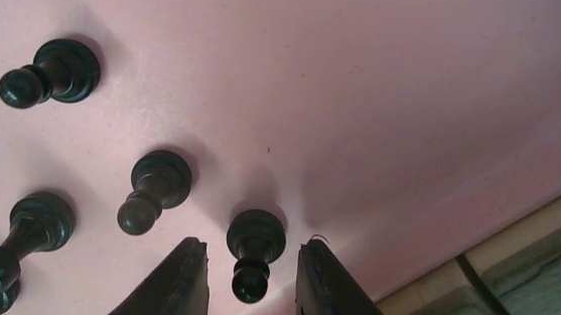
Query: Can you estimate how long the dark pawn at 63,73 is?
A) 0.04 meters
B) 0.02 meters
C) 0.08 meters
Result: B) 0.02 meters
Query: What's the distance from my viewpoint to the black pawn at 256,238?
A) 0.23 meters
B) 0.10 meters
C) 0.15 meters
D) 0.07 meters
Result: B) 0.10 meters
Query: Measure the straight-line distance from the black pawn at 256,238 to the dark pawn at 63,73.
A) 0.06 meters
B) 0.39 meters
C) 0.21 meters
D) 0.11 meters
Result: A) 0.06 meters
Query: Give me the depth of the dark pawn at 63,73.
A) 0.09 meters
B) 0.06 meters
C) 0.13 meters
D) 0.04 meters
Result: A) 0.09 meters
